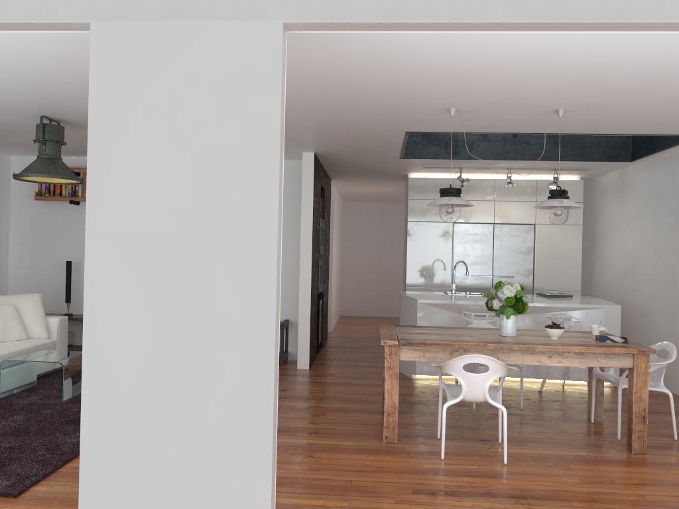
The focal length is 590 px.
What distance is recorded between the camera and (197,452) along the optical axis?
7.76 feet

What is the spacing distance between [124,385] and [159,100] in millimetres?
1163

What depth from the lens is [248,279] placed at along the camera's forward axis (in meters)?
2.35

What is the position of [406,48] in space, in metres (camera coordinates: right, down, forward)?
(0.38, -1.16, 3.31)

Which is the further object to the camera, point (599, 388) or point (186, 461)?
point (599, 388)

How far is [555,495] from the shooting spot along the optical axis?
131 inches

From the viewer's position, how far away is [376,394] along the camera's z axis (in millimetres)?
5640

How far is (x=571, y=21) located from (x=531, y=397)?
4217mm

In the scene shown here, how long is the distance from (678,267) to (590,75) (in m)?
3.22

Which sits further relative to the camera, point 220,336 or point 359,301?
point 359,301

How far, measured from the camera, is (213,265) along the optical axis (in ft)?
7.75

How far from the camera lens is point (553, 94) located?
13.7ft

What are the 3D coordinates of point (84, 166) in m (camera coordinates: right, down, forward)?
(-3.26, -1.12, 7.53)

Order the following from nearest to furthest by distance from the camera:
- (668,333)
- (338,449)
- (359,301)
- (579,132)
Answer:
(338,449) → (579,132) → (668,333) → (359,301)

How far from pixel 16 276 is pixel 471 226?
6079mm

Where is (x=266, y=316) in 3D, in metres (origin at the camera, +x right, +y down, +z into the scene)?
(-0.29, 0.25, 2.35)

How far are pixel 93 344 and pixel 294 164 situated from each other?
521 cm

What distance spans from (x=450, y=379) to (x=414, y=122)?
2890 millimetres

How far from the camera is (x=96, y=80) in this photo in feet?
7.86

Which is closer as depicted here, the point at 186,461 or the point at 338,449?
the point at 186,461

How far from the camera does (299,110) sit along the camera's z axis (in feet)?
15.8

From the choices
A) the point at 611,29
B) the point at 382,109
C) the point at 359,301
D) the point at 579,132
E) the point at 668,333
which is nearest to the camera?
the point at 611,29

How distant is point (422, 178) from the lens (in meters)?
8.23
